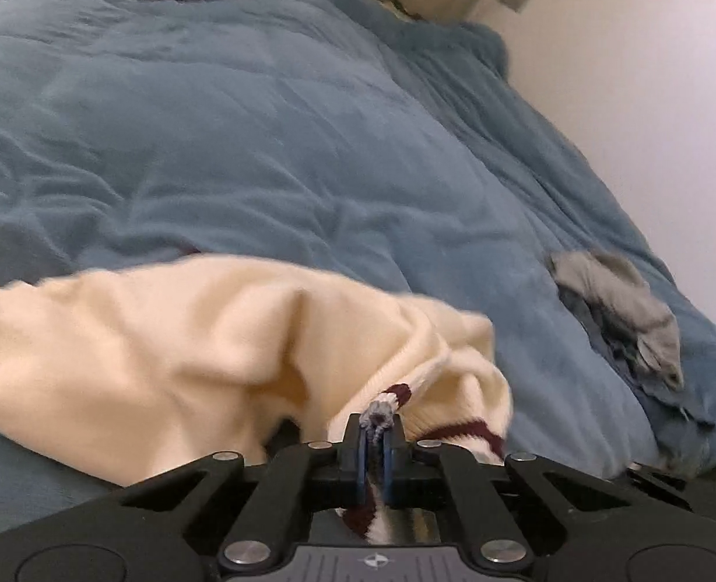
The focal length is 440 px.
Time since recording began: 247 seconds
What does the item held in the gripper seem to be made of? It seems to be made of soft knitted fabric.
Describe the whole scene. A black gripper is holding part of a cream knit garment with dark maroon stripes, which lies crumpled on a blue bed cover. A small grey piece of cloth rests on the bed to the right. A pale wall is visible in the upper right.
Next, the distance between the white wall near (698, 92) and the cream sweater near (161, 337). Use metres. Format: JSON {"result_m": 1.316}
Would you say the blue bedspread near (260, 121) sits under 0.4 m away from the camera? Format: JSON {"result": false}
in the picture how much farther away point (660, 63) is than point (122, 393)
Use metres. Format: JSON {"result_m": 0.743}
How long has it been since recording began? It has been 247 seconds since recording began.
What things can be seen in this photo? Blue bedding, cream garment, grey cloth, wall, gripper
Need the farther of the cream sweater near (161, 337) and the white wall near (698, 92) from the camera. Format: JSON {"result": "white wall"}
